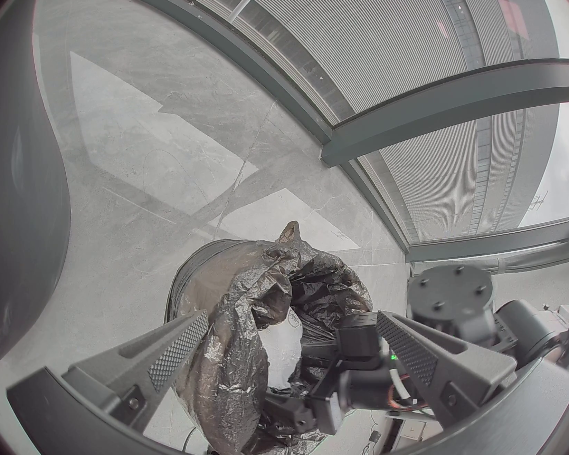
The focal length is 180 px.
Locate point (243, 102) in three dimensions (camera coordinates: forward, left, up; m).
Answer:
(0.426, 0.116, 0.348)

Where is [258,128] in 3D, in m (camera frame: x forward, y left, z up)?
(0.451, 0.073, 0.272)

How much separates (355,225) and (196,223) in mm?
660

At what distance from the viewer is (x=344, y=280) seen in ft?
0.651

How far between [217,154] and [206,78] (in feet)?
0.739

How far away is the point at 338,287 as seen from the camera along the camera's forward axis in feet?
0.670

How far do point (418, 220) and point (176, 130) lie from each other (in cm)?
155.3

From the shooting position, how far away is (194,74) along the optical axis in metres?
0.328

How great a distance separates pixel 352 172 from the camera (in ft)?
2.515

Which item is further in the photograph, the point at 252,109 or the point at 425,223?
the point at 425,223

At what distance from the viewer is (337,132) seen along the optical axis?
63.3 centimetres

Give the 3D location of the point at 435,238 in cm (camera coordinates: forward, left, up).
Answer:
(116.7, -122.0, -9.3)

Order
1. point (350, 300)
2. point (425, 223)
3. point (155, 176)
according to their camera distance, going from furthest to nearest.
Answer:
point (425, 223), point (155, 176), point (350, 300)

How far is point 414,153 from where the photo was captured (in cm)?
65.1

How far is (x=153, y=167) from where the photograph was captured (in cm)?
26.7

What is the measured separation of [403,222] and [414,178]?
47.0 cm

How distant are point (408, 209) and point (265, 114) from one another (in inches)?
41.18

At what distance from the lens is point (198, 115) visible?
0.334m

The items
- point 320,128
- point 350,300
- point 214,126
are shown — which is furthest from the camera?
point 320,128

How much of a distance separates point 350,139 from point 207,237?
55.5 cm

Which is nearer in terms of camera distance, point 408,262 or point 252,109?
point 252,109

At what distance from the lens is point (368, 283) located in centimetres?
79.5

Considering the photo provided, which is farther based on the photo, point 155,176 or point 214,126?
point 214,126
